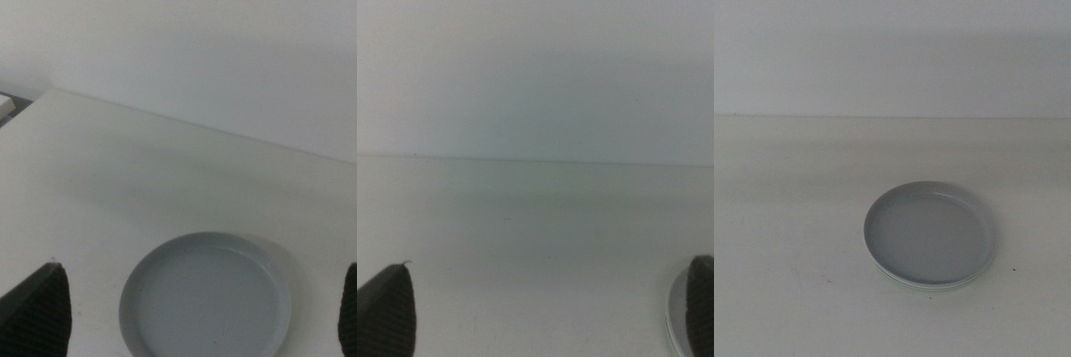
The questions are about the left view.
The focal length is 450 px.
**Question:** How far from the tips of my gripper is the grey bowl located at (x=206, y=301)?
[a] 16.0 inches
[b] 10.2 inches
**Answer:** a

